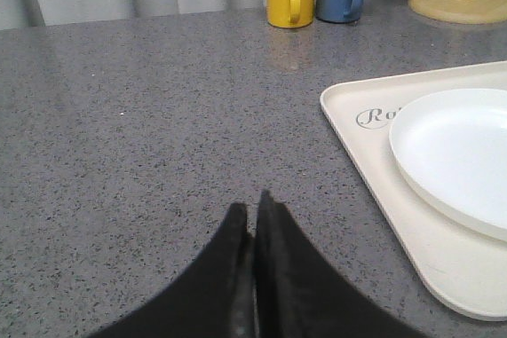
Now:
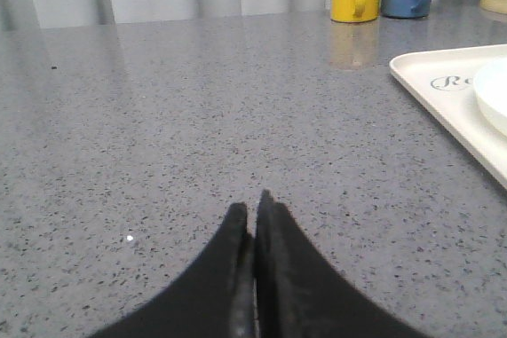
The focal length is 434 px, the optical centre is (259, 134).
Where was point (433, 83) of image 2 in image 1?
[358, 119]
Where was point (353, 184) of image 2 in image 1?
hidden
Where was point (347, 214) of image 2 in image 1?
hidden
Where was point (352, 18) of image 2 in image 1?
[289, 24]
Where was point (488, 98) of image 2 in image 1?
[403, 144]
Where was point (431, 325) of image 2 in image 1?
out of view
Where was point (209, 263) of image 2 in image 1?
on the gripper
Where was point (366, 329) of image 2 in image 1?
on the gripper
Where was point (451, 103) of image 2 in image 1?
[372, 146]
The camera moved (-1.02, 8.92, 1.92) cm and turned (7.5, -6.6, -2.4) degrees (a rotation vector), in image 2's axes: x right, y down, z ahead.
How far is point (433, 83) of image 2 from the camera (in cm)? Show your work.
In image 1: (358, 119)
Lens distortion: small
With the camera's turn undone = (358, 119) rotated by (-7.5, 6.6, 2.4) degrees = (412, 182)
Shift in y = 182 - 83 = 99 px
Pixels from centre = 182 - 134 = 48 px
Depth = (focal length · move down - pixels from centre · move ahead) / shift = (434 · 8.92 - 48 · 1.92) / 99 = (3871.28 - 92.16) / 99 = 3779.12 / 99 = 38.2 cm
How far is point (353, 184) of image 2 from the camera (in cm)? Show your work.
In image 1: hidden, so can't triangulate
Estimated depth ≈ 25.8 cm
